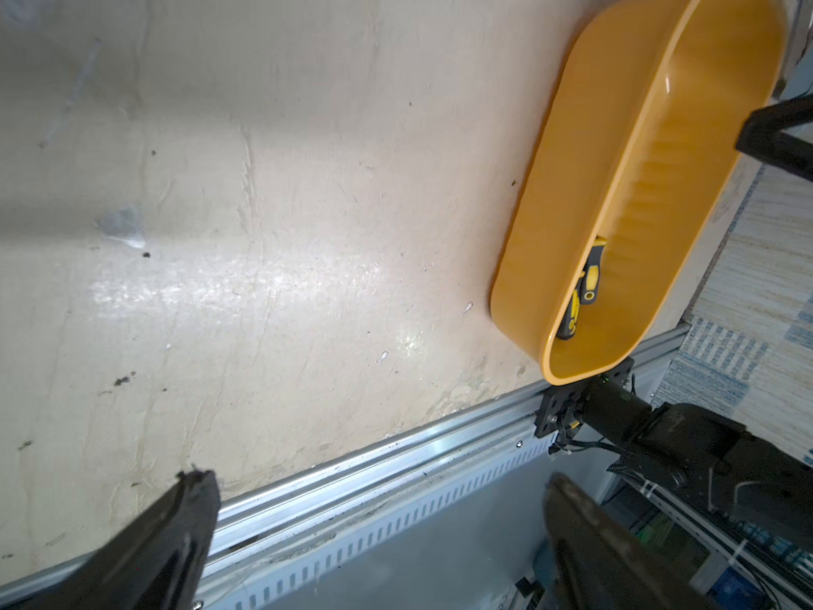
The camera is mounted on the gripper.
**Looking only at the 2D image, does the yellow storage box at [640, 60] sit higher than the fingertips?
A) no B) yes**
B

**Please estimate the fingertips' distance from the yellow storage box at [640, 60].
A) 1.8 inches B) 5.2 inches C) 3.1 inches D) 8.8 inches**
D

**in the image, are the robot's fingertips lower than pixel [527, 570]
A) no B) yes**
A

